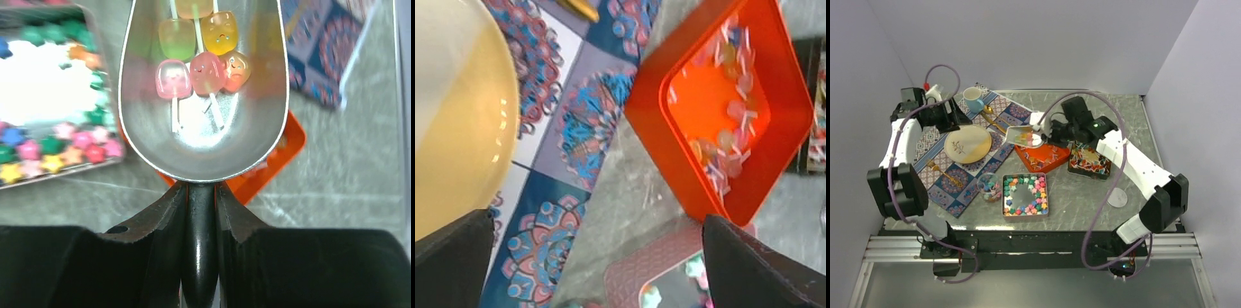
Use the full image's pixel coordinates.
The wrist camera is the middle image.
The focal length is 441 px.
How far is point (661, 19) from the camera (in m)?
0.415
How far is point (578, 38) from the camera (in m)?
0.359
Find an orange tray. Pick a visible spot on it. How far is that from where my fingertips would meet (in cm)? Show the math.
Where the fingertips would meet: pixel (597, 224), depth ~ 14.9 cm
Orange tray: pixel (650, 111), depth ~ 37.1 cm
Forward = object depth - fingertip depth = 37.1 - 14.9 = 22.2 cm
Right of the fingertips ~ 3.6 cm
Down from the fingertips ~ -6.8 cm
Total distance = sqrt(forward**2 + right**2 + down**2) = sqrt(22.2**2 + 3.6**2 + (-6.8)**2) = 23.5 cm
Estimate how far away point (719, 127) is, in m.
0.480
